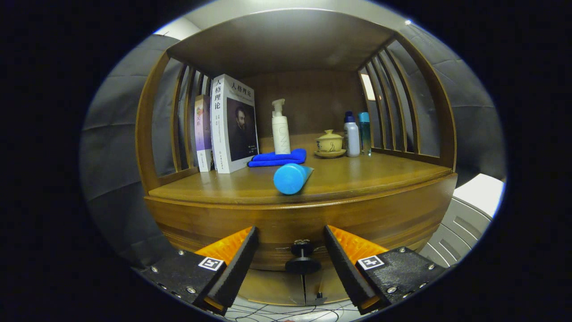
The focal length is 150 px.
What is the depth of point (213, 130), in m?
0.279
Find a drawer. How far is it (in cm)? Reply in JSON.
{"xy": [308, 228], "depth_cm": 13.9}
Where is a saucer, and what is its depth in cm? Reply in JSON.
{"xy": [330, 154], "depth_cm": 36.6}
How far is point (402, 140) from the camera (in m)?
0.274
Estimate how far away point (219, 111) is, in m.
0.268
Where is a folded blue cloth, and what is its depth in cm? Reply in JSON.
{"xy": [279, 158], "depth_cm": 34.3}
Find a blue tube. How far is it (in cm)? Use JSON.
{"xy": [292, 177], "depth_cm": 14.6}
